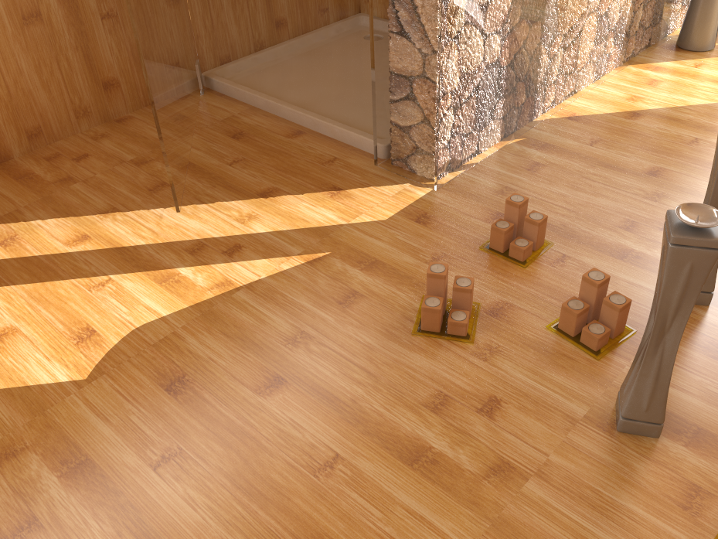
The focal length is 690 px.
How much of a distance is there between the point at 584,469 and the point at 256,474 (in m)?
0.60

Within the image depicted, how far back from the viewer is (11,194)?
7.04 feet

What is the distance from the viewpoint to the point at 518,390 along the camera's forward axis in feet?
4.65

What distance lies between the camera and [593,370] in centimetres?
145

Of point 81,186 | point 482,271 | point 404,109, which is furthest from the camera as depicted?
point 81,186

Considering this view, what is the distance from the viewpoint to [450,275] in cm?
173

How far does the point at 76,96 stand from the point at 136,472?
161cm

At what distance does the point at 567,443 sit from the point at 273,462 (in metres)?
0.56

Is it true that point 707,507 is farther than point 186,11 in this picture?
No

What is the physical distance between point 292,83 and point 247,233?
1.03 m

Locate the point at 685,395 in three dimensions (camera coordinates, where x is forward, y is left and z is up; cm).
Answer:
(139, -66, -25)

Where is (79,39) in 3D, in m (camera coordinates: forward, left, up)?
(2.34, 0.96, 0.79)

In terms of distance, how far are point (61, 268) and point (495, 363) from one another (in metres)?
1.16

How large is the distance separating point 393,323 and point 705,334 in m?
0.69

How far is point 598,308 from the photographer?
154cm

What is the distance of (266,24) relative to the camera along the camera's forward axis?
290cm

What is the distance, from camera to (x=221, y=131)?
2437 millimetres

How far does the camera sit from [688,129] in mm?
2288

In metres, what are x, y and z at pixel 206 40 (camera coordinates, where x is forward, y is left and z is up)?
(2.72, 0.61, 0.91)

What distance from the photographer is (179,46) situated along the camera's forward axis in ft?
7.44

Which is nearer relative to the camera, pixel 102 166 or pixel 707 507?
pixel 707 507

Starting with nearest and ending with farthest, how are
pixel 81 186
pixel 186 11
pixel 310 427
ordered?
pixel 310 427 < pixel 81 186 < pixel 186 11

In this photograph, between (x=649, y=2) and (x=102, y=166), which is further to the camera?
(x=649, y=2)
